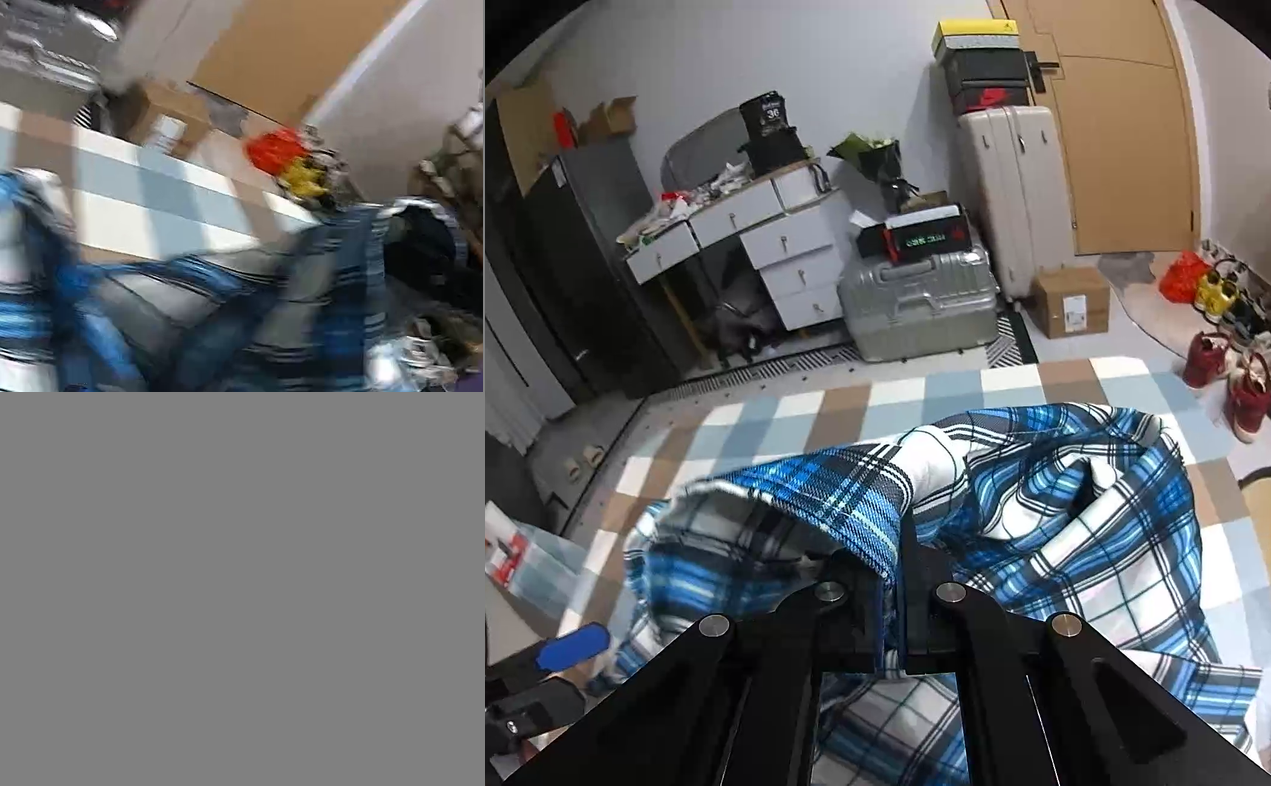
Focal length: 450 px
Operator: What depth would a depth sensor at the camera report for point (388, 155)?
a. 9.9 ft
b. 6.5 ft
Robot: b. 6.5 ft
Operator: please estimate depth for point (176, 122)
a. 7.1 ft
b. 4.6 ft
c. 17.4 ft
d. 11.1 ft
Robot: b. 4.6 ft
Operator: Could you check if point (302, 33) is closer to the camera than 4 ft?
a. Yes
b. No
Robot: b. No
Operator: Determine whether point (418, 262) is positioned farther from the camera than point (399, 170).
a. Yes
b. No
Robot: b. No
